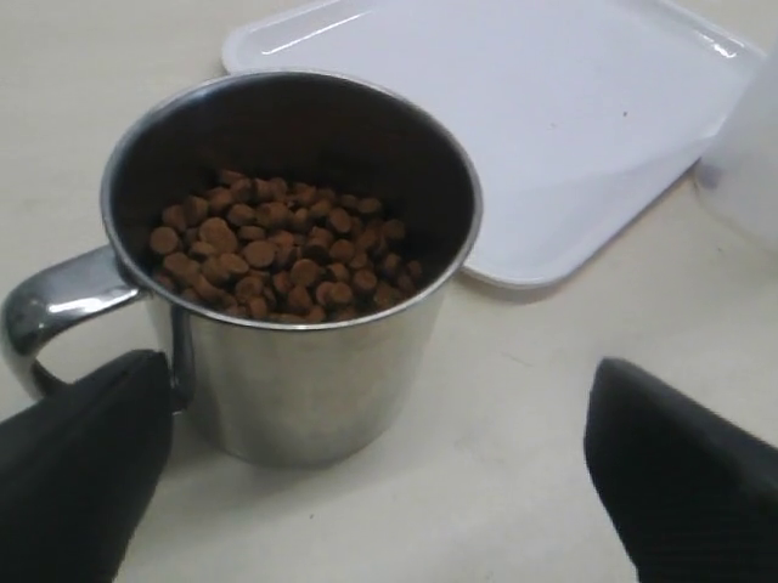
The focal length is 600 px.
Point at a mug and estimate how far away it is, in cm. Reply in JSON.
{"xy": [298, 395], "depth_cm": 13.4}
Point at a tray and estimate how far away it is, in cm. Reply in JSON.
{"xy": [581, 106], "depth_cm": 29.8}
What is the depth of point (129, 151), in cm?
13.6
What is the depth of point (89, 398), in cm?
9.4
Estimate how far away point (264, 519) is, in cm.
16.1
